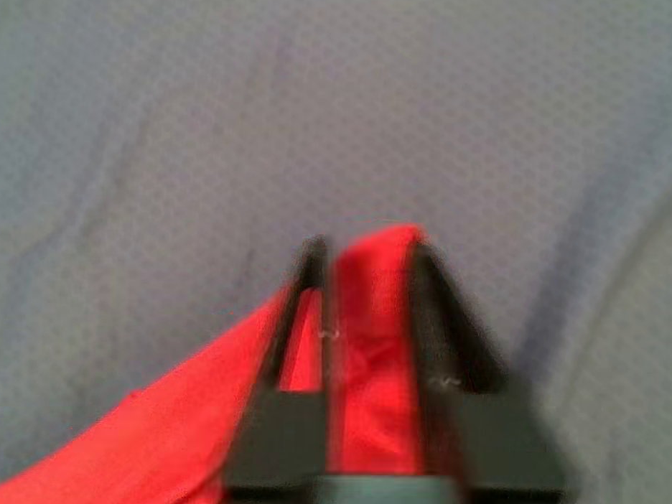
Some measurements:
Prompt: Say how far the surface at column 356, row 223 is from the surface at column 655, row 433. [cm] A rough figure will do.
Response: ~16 cm

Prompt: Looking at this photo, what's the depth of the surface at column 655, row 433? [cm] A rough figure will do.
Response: ~20 cm

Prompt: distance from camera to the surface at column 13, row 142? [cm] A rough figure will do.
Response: ~23 cm

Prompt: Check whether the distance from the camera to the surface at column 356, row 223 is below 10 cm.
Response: no

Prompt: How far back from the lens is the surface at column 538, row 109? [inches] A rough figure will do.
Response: ~9 in

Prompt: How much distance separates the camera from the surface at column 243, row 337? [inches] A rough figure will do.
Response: ~8 in

